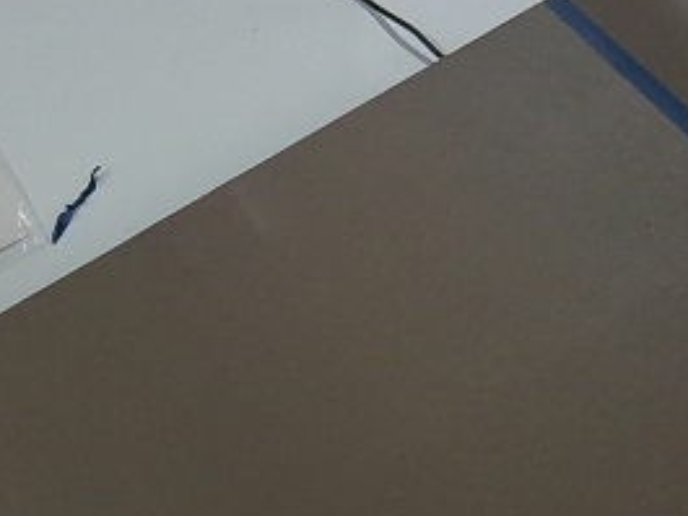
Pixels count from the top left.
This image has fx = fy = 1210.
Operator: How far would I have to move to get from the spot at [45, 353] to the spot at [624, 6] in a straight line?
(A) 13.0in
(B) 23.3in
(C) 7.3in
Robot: (A) 13.0in
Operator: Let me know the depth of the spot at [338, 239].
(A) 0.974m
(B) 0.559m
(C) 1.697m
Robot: (B) 0.559m
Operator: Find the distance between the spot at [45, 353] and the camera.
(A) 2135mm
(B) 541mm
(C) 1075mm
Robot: (B) 541mm
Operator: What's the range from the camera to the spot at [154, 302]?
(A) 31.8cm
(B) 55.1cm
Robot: (B) 55.1cm
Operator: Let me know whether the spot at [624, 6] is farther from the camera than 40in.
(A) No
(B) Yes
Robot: (A) No
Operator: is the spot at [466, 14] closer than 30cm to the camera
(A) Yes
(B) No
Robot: (B) No
